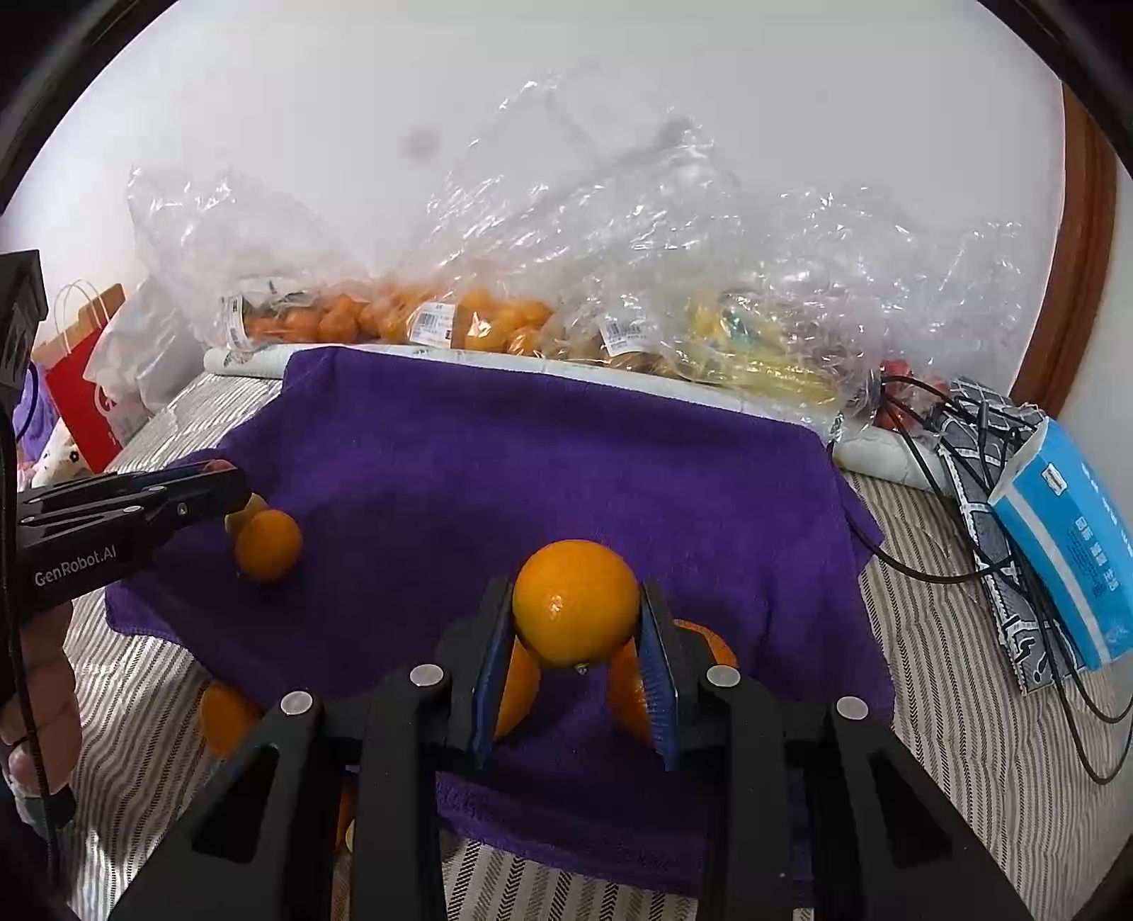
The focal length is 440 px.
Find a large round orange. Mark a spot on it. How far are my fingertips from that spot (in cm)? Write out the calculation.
Where the fingertips would meet: pixel (579, 603), depth ≈ 12.9 cm
Large round orange: pixel (576, 593), depth ≈ 9.9 cm
Ahead = object depth - fingertip depth = 9.9 - 12.9 = -3.0 cm
Right of the fingertips ≈ -0.1 cm
Down from the fingertips ≈ -1.1 cm
Total distance = sqrt(ahead^2 + right^2 + down^2) = sqrt((-3.0)^2 + (-0.1)^2 + (-1.1)^2) = 3.2 cm
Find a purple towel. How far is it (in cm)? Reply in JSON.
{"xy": [423, 477], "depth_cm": 22.6}
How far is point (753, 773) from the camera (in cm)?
5.1
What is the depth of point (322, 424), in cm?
24.7
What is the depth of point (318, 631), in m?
0.154
